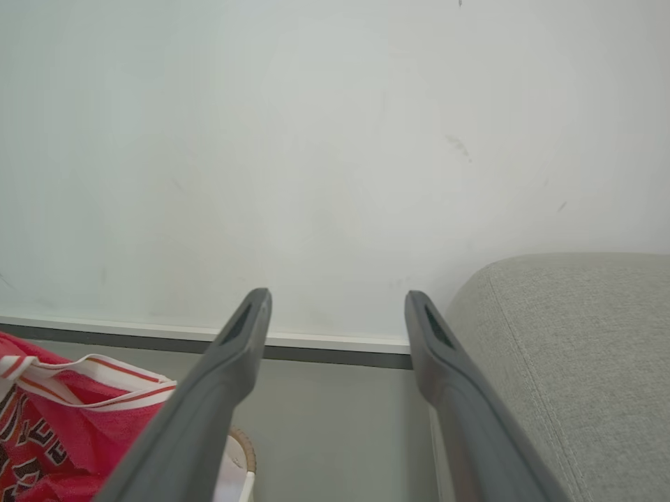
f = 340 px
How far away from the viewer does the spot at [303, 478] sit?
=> 487 millimetres.
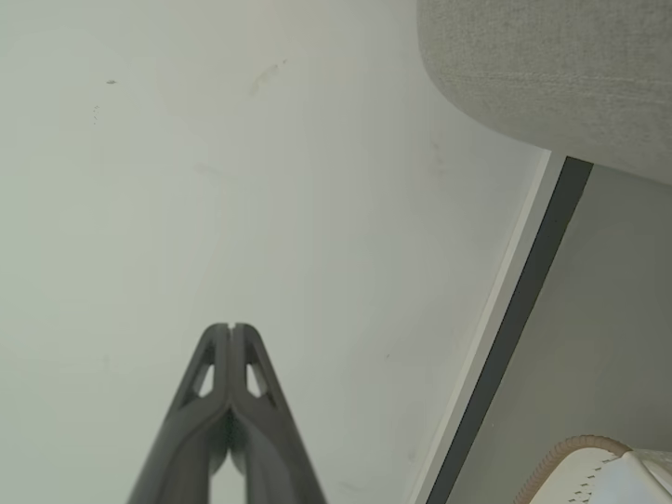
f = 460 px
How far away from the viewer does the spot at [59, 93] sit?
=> 454 millimetres.
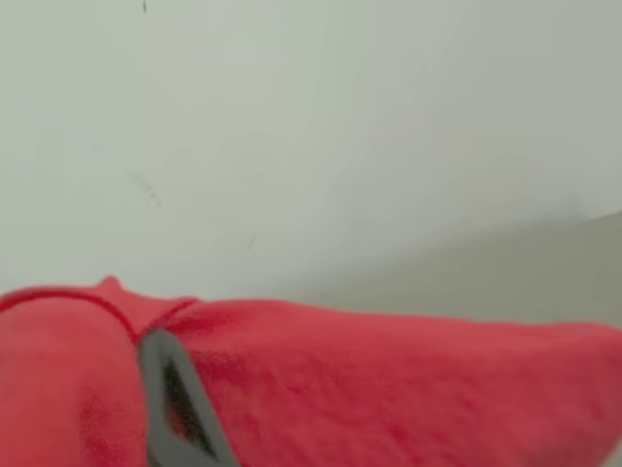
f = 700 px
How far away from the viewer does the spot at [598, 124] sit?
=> 1399 millimetres.
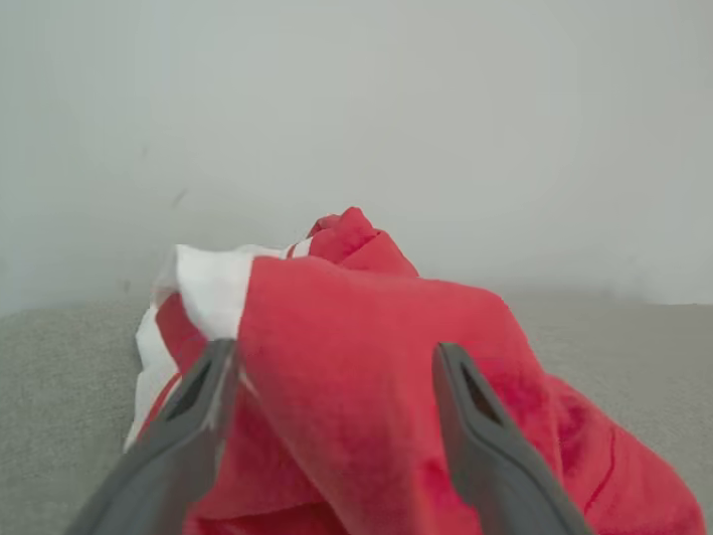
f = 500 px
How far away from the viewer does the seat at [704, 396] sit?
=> 341 millimetres.
